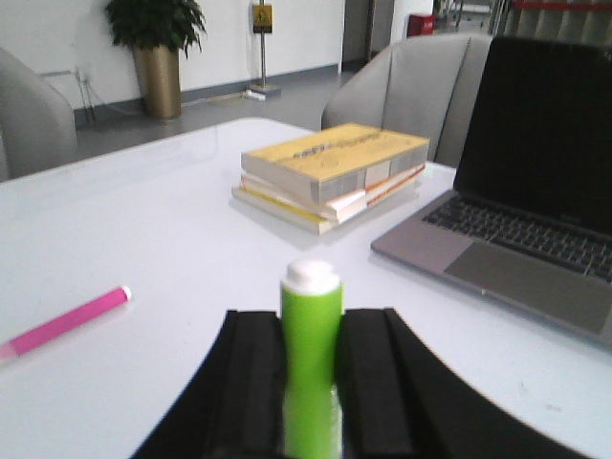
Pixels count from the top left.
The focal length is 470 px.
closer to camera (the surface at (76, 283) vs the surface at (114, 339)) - The surface at (114, 339)
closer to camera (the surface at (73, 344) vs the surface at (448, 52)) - The surface at (73, 344)
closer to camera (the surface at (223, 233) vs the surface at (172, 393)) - The surface at (172, 393)
